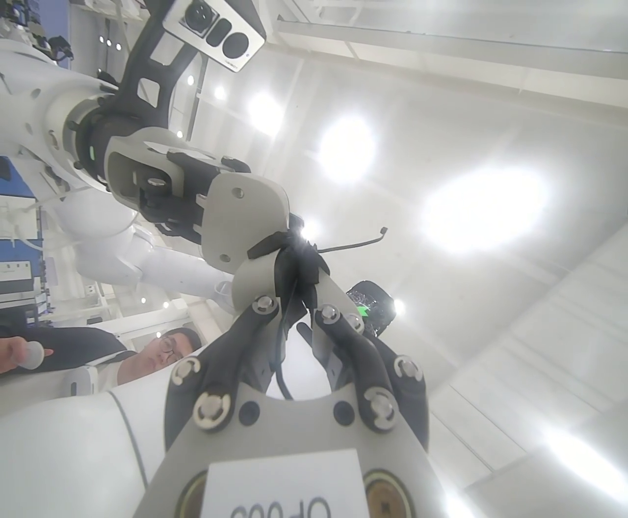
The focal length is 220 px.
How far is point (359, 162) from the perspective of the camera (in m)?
4.669

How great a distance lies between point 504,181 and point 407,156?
1679 mm

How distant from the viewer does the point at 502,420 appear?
362.8 cm

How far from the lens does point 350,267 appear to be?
16.840 feet

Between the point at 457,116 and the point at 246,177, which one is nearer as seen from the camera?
the point at 246,177

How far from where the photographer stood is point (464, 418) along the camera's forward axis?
13.132 ft

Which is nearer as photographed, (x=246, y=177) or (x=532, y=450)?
(x=246, y=177)

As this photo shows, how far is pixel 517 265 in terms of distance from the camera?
12.961ft

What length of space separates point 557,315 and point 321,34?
264.36 inches

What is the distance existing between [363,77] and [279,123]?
1.946 meters

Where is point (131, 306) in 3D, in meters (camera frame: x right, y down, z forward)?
(-4.400, 1.260, 5.637)

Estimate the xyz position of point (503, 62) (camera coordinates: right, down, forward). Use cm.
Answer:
(318.6, -308.7, 345.9)

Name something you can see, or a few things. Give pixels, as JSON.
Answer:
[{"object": "zip tie", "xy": [357, 244]}]

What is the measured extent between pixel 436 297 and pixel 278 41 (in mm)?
6468

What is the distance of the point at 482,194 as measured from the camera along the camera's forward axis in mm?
3989

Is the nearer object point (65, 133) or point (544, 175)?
point (65, 133)

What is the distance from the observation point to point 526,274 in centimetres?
391.7

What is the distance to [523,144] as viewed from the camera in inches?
144.61
